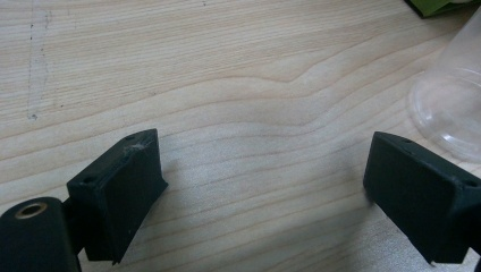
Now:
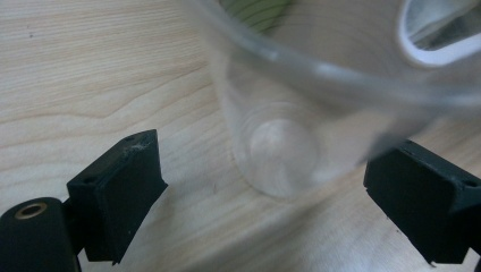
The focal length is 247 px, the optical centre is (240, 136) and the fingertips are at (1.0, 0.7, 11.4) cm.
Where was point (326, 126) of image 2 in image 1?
out of view
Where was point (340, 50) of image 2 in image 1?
out of view
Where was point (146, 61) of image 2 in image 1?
[317, 29]
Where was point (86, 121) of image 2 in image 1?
[273, 85]
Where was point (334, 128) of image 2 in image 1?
out of view
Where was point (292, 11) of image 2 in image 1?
out of view
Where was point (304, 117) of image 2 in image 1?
out of view
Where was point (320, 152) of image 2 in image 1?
out of view
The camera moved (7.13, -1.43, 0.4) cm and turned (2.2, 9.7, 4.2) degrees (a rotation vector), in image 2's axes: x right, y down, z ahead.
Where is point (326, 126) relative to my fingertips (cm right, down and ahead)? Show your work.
Same point in image 1: out of view, so can't triangulate
Depth ≈ 11.4 cm
Right of the camera = (x - centre x) * depth / focal length = (326 - 240) * 11.4 / 247 = 4.0 cm
Down from the camera = (y - centre y) * depth / focal length = (126 - 136) * 11.4 / 247 = -0.5 cm
Offset = (right, down, depth) - fingertips = (4.0, -0.5, 11.4) - (1.0, 0.7, 11.4) = (3.0, -1.2, 0.0) cm
Would the fingertips close on that exact spot? maybe
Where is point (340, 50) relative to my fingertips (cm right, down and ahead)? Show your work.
Same point in image 1: out of view, so can't triangulate
Depth ≈ 15.3 cm
Right of the camera = (x - centre x) * depth / focal length = (340 - 240) * 15.3 / 247 = 6.2 cm
Down from the camera = (y - centre y) * depth / focal length = (50 - 136) * 15.3 / 247 = -5.3 cm
Offset = (right, down, depth) - fingertips = (6.2, -5.3, 15.3) - (1.0, 0.7, 11.4) = (5.2, -6.0, 3.9) cm
Would the fingertips close on that exact spot? no
